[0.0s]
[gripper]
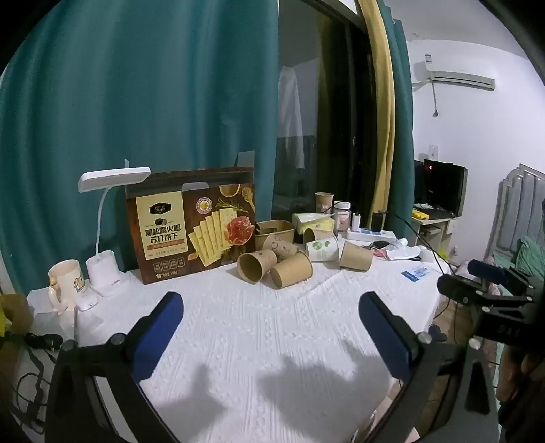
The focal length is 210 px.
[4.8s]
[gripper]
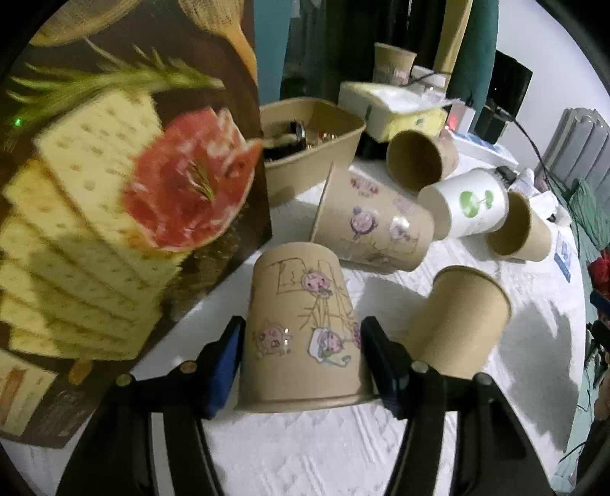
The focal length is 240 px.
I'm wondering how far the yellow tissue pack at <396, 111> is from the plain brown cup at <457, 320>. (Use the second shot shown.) 0.206 m.
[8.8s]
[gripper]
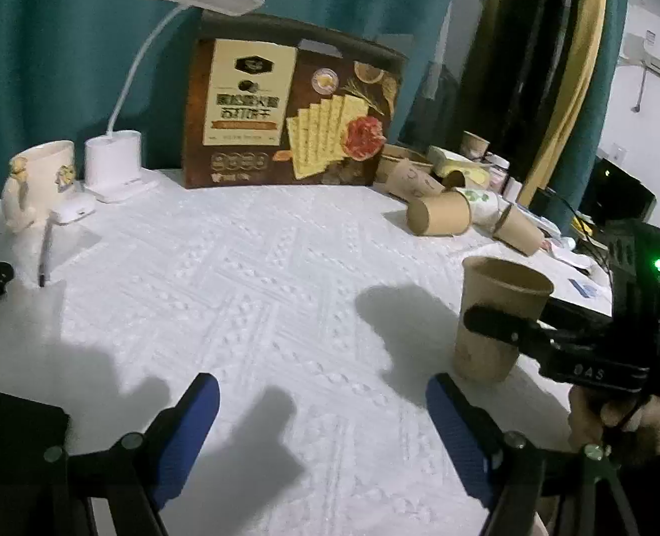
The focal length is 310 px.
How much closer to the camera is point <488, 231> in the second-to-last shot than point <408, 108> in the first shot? 0.693 m.
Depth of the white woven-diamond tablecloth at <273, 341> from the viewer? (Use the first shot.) 0.312 m.
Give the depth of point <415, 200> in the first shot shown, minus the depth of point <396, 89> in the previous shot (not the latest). 1.229 m.
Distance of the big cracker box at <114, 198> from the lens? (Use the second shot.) 0.071 m.
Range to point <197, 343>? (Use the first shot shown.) 0.295 m.
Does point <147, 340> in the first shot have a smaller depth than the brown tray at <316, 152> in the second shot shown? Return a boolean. True
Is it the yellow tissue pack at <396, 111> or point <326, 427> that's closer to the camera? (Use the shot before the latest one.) Point <326, 427>.
